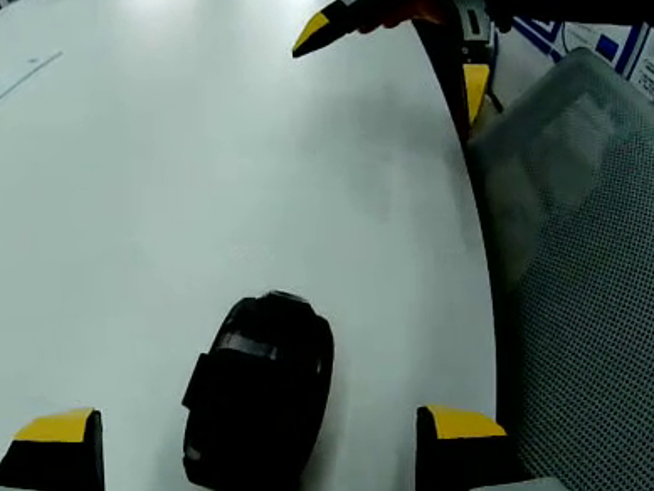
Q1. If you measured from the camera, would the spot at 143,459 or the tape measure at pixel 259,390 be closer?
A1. The tape measure at pixel 259,390.

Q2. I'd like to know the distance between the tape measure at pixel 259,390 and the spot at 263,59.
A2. Approx. 44.0 cm.

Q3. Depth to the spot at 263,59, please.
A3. Approx. 42.6 cm.

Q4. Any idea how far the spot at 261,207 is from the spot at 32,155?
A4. Approx. 22.8 cm.

